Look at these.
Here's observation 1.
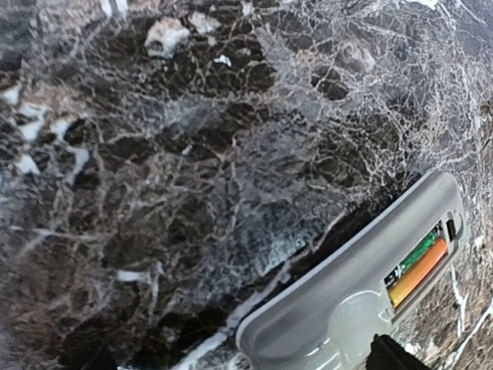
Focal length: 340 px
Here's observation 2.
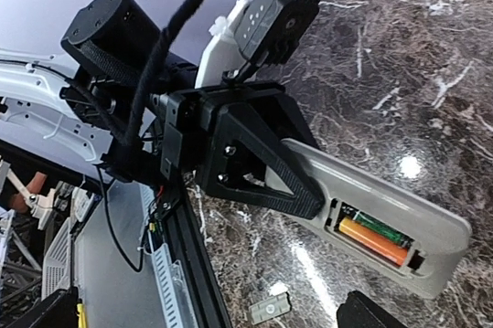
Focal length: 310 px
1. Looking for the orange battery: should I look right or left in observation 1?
right
